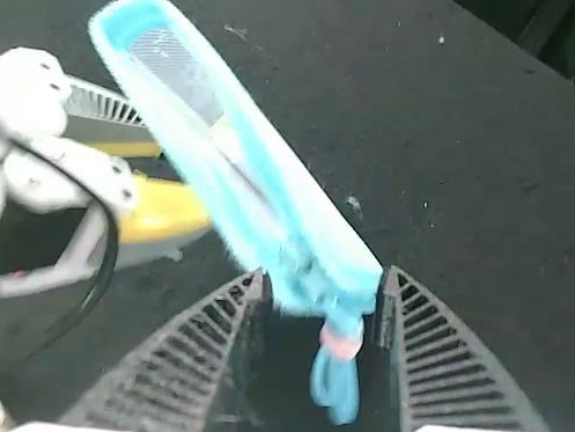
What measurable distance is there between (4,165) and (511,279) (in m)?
0.294

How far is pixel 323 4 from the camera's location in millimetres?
444

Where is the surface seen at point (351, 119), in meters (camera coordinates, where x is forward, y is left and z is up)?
(0.388, -0.048, 0.072)

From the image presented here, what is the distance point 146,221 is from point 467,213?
0.817 ft

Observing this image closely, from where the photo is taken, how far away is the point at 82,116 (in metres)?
0.235

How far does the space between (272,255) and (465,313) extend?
21.5cm

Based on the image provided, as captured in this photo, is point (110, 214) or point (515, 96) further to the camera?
point (515, 96)

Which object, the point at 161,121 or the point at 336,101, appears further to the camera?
the point at 336,101

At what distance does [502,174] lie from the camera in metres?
0.369

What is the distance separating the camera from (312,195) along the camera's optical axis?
0.473 feet

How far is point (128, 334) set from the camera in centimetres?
31.2

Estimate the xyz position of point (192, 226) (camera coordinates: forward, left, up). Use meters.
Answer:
(0.193, 0.034, -0.004)

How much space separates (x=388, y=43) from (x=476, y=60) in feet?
0.243

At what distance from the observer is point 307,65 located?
1.351ft

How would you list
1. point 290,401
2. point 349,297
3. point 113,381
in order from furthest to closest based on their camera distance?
point 290,401
point 349,297
point 113,381

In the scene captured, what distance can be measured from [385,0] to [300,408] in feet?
1.119

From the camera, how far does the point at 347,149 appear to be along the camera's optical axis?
37.6 cm

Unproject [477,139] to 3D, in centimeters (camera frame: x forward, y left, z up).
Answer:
(38.3, -14.3, 5.8)

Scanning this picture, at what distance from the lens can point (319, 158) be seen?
14.66 inches

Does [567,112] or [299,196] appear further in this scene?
[567,112]

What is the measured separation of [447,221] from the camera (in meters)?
0.351

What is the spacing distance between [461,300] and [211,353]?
25.8 centimetres

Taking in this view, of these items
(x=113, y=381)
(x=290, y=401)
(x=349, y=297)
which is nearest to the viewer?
(x=113, y=381)
